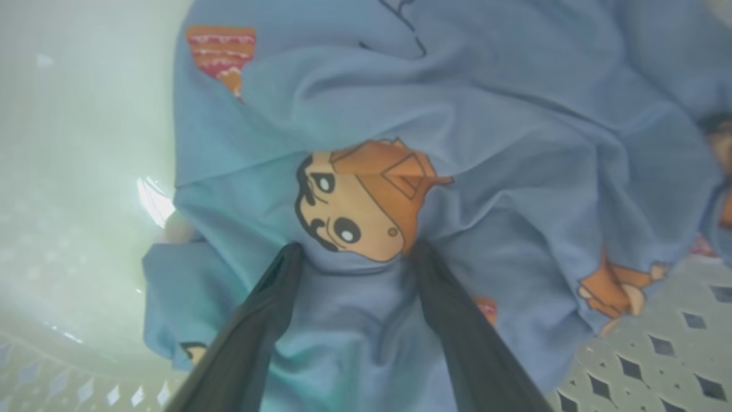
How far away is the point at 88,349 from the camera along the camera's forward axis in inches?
4.48

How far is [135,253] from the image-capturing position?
0.358ft

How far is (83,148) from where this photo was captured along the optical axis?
0.09m

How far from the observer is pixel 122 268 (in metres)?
0.11

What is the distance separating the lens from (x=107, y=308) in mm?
112
